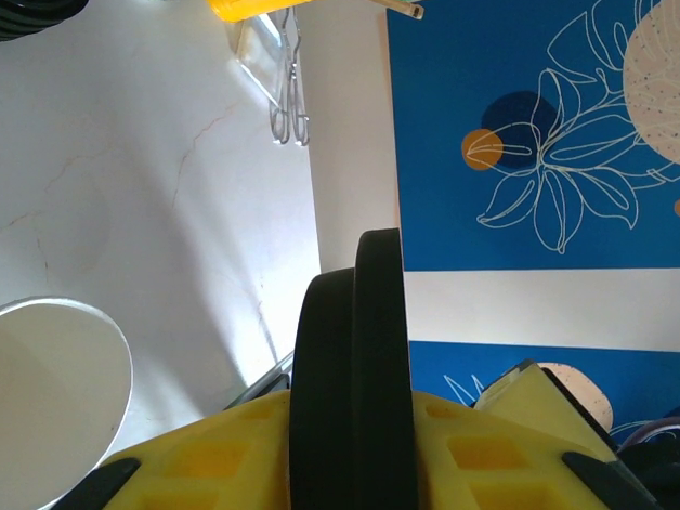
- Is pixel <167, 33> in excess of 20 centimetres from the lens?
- yes
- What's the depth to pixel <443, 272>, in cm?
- 69.8 centimetres
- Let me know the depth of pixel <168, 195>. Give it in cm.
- 39.1 centimetres
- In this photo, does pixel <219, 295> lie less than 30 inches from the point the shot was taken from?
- yes
